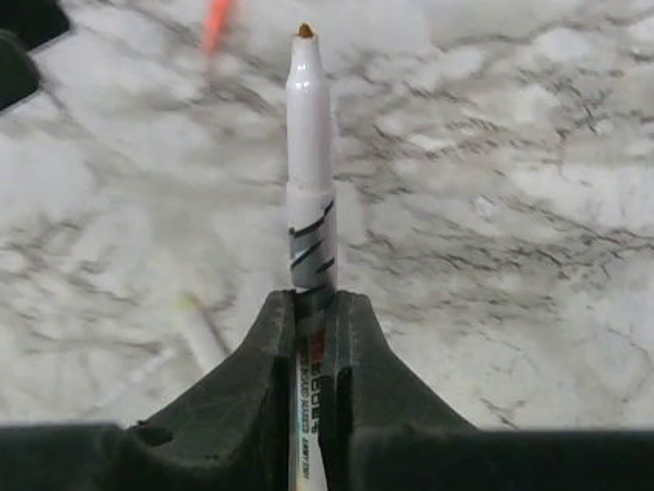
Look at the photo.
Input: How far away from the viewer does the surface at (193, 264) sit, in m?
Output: Approximately 0.340 meters
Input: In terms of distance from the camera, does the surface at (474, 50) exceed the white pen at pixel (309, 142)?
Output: Yes
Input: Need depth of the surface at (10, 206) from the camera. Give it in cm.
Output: Approximately 39.4 centimeters
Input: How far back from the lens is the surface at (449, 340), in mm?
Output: Approximately 285 millimeters
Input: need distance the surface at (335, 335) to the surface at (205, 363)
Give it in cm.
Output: Approximately 22.5 centimeters
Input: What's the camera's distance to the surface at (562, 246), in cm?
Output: Approximately 26.4 centimeters
